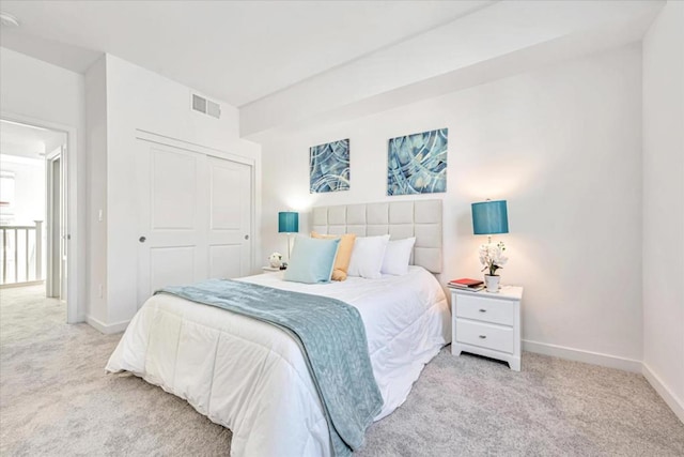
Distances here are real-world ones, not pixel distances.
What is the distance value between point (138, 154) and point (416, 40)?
119 inches

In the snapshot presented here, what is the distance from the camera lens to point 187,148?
3656 mm

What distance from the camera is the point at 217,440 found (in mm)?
1461

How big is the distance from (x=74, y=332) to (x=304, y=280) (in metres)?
2.51

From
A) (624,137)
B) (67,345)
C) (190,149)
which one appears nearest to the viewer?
(624,137)

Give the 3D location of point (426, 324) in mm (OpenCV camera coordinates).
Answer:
(699, 791, 2451)

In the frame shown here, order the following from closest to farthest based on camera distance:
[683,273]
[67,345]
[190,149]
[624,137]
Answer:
[683,273]
[624,137]
[67,345]
[190,149]

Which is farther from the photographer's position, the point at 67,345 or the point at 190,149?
the point at 190,149

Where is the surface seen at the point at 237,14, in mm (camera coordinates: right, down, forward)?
(-831, -1705, 2377)

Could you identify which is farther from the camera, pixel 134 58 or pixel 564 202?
pixel 134 58

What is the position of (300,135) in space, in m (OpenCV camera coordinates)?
(-0.57, -1.28, 4.09)

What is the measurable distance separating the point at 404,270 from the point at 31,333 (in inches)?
146

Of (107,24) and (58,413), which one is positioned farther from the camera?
(107,24)

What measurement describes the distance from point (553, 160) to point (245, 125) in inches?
143

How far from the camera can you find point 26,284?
17.4ft

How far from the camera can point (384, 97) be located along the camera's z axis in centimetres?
290

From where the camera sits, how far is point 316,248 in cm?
259

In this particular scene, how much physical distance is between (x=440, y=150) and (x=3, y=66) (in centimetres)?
425

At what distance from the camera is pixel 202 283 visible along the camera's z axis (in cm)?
229

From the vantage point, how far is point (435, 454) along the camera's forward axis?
138 cm

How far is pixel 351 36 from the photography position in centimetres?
261

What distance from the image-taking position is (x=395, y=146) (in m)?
3.24

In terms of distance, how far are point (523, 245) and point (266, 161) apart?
356 cm
